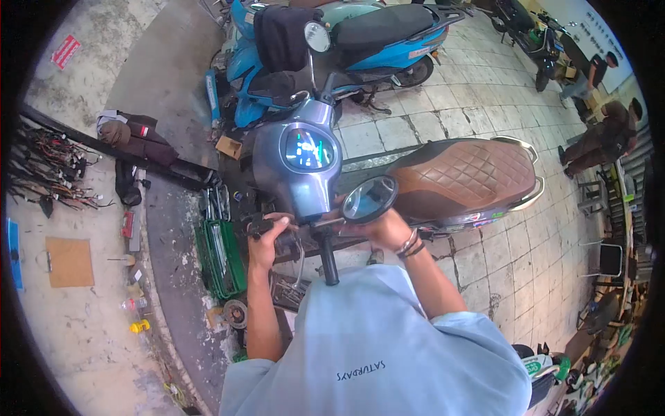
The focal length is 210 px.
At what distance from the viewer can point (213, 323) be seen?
1.284m

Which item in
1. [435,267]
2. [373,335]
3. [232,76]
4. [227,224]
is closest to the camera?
[373,335]

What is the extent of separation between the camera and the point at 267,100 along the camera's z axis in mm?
1248

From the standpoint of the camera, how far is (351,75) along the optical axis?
120.5cm

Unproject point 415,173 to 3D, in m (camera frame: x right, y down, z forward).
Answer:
(0.324, -0.131, 0.802)

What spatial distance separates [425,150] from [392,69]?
2.452ft

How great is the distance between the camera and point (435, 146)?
2.807 ft

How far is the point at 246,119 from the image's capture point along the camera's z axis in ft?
4.656

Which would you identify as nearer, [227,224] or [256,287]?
[256,287]

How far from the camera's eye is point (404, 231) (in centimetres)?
38.4

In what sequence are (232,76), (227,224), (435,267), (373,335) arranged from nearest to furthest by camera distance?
1. (373,335)
2. (435,267)
3. (232,76)
4. (227,224)

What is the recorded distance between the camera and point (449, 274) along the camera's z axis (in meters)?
1.419

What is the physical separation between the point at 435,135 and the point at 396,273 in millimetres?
1454

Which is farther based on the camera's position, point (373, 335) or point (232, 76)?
point (232, 76)

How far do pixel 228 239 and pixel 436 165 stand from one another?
139.9 centimetres

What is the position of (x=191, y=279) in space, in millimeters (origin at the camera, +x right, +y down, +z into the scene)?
(-1066, 547, 1265)

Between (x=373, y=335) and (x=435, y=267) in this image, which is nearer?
(x=373, y=335)

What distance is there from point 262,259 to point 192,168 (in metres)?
1.574

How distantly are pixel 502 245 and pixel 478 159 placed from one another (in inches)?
46.99

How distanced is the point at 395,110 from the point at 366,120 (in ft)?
0.911

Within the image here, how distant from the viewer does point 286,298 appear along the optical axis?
1484 mm

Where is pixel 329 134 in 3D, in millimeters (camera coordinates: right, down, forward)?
(-13, -192, 554)

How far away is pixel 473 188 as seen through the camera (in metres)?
0.717
